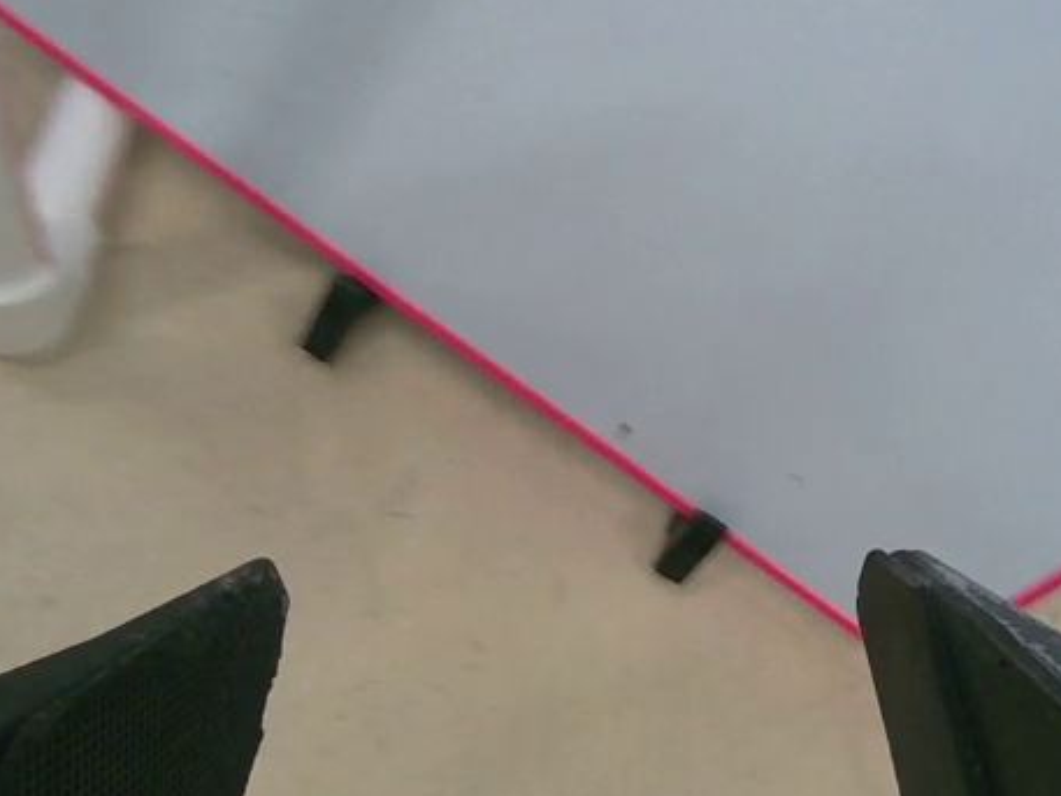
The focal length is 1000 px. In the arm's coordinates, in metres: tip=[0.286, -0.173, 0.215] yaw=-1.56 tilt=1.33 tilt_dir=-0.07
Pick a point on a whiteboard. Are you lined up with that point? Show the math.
Whiteboard: at (943, 168)
Where the gripper would land if it went straight down: (412, 757)
Error right in the image: about 0.099 m
Error up in the image: about 0.127 m
Image right, in the arm's axes = (cos(yaw), sin(yaw)) = (cos(-1.56), sin(-1.56)) = (0.011, -1.000)
Image up, in the arm's axes = (-sin(yaw), cos(yaw)) = (1.000, 0.011)
Move = error right * image right + error up * image up = 0.099 * (0.011, -1.000) + 0.127 * (1.000, 0.011) = (0.128, -0.098) m
Goal = tip + move = (0.286, -0.173) + (0.128, -0.098) = (0.414, -0.271) m
Length of the move = sqrt(0.128^2 + (-0.098)^2) = 0.161 m
Lined up (within 0.02 m)? 0.161 >= 0.02, so no
